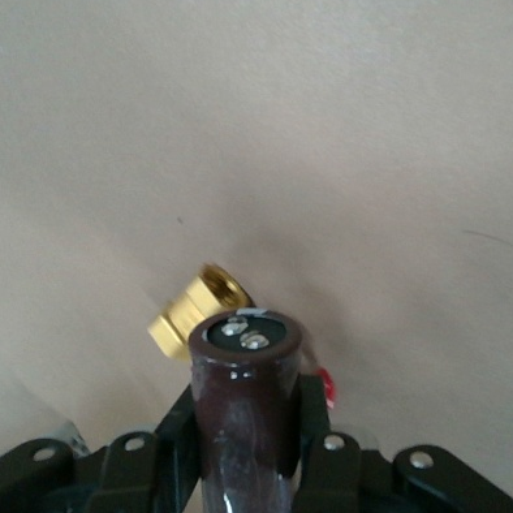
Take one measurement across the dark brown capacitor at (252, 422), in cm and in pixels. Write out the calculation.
Real size ≈ 2.7 cm
Endpoints: (197, 422), (298, 422)
Size in pixels = 298 - 197 = 101 px
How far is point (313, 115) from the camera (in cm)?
19.6
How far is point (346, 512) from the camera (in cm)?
8.7
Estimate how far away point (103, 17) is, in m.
0.205
